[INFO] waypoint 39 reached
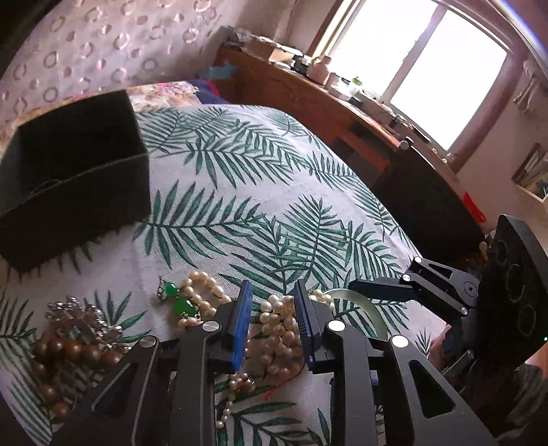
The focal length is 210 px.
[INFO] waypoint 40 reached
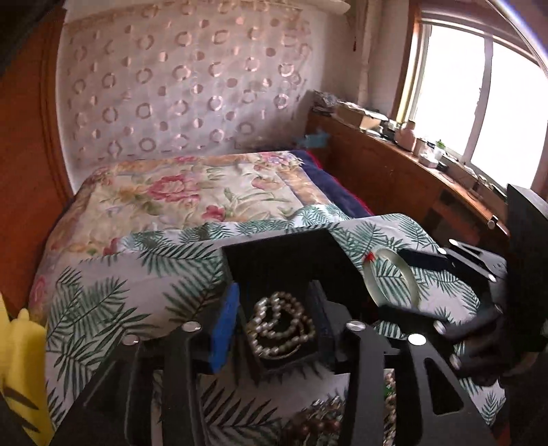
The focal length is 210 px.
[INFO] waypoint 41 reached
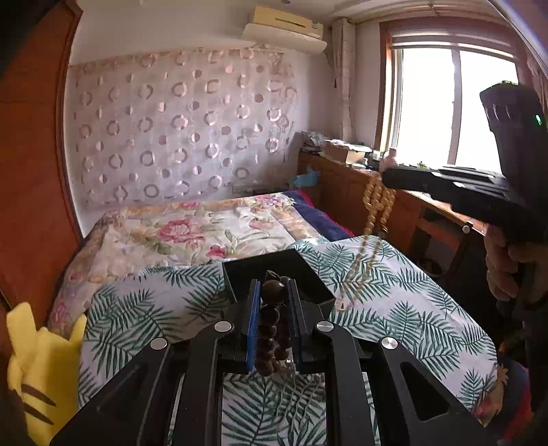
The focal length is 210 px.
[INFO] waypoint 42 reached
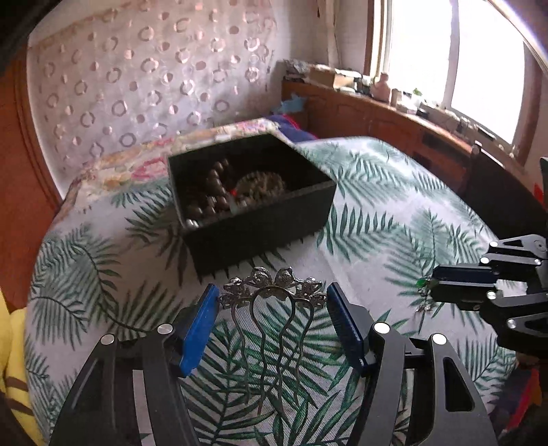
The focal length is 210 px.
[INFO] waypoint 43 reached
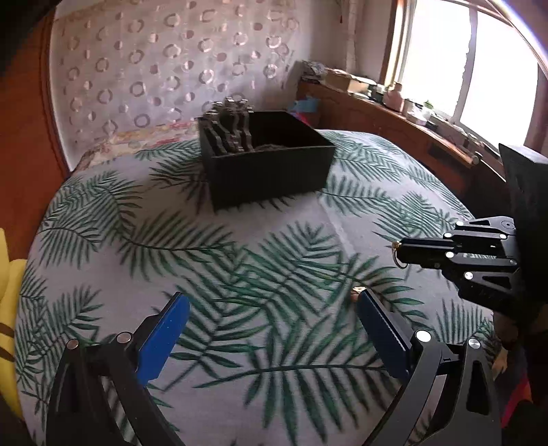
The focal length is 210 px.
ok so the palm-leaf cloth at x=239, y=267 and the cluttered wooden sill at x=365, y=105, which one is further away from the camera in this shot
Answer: The cluttered wooden sill lies farther out.
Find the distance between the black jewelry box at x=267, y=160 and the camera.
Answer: It's roughly 18 centimetres from the lens.
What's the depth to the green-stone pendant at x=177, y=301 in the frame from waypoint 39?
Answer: Looks like 11 centimetres.
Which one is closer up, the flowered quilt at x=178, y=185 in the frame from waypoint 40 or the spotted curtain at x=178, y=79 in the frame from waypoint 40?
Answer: The flowered quilt is closest.
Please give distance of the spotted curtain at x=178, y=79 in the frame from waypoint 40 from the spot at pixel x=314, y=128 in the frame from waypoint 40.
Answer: My estimate is 138 centimetres.
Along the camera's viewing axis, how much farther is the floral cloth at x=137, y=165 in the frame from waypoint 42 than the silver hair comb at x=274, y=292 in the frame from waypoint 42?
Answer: 79 centimetres farther.
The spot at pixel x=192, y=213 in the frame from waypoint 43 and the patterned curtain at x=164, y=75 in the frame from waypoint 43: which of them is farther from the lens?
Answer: The patterned curtain at x=164, y=75 in the frame from waypoint 43 is further away.
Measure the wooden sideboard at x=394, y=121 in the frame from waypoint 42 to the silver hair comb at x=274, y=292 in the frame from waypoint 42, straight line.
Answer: That's roughly 141 centimetres.
